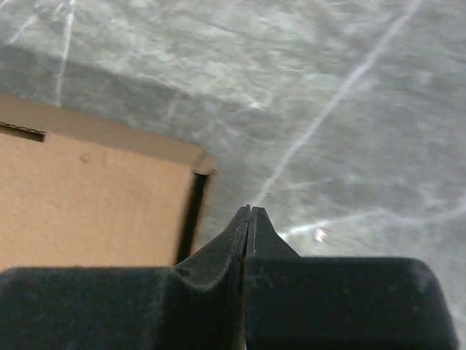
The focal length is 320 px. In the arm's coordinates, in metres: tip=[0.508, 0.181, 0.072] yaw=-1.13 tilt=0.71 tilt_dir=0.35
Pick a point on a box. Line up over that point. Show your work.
Box: at (80, 189)
Where the gripper would land: (249, 188)
Offset right in the picture ≈ -0.096 m
Offset up in the picture ≈ 0.005 m
Picture right, in the arm's axes = (cos(yaw), sin(yaw)) = (cos(-1.13), sin(-1.13)) = (0.427, -0.904)
Picture up, in the arm's axes = (-sin(yaw), cos(yaw)) = (0.904, 0.427)
Move = offset right · picture right + offset up · picture up = -0.096 · (0.427, -0.904) + 0.005 · (0.904, 0.427) = (-0.036, 0.089) m
Goal = tip + move = (0.508, 0.181) + (-0.036, 0.089) = (0.472, 0.270) m
Length of the move = √((-0.036)² + 0.089²) = 0.096 m
Already lined up (within 0.02 m)? 0.096 ≥ 0.02, so no
